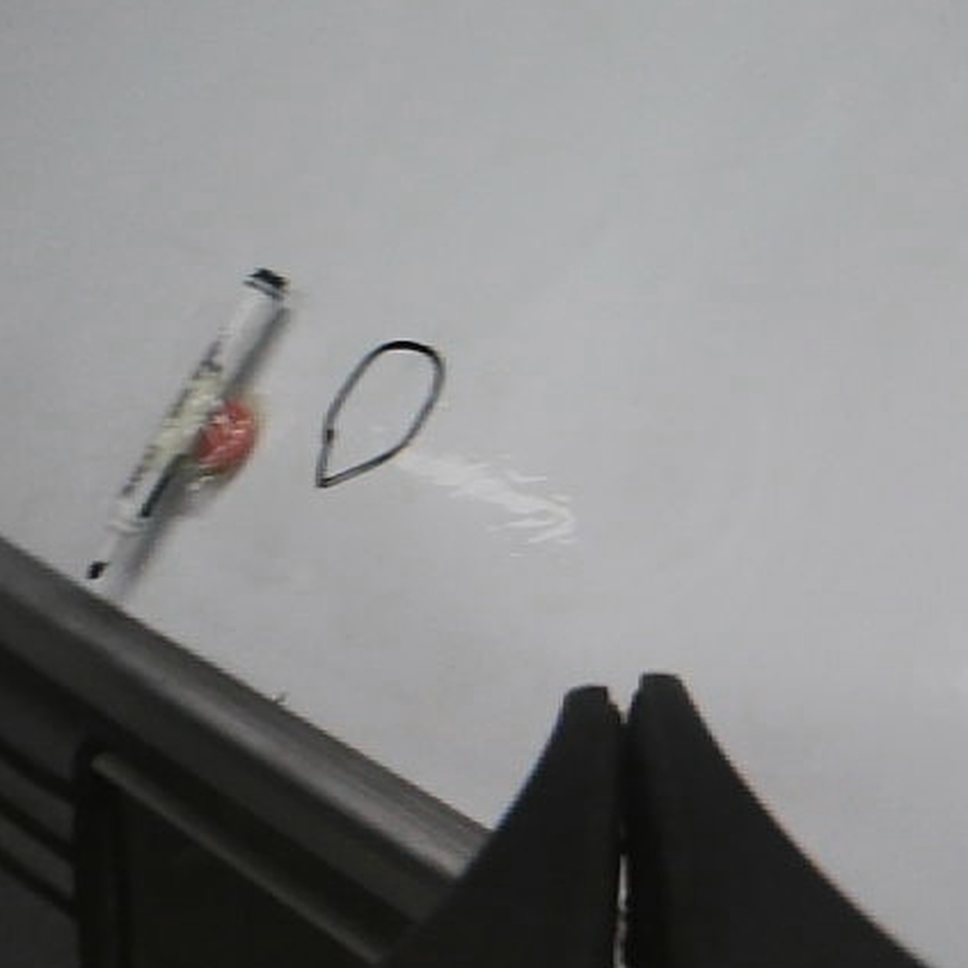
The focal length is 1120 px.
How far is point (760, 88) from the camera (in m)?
0.413
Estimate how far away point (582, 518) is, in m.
0.393
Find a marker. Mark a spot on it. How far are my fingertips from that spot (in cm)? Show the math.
Where the fingertips would meet: pixel (635, 765), depth ≈ 11.7 cm
Marker: pixel (262, 307), depth ≈ 45.3 cm
Forward = object depth - fingertip depth = 45.3 - 11.7 = 33.6 cm
Right of the fingertips ≈ -14.9 cm
Down from the fingertips ≈ -9.4 cm
Distance = √(forward² + right² + down²) = √(33.6² + (-14.9)² + (-9.4)²) = 37.9 cm
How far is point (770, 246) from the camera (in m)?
0.394
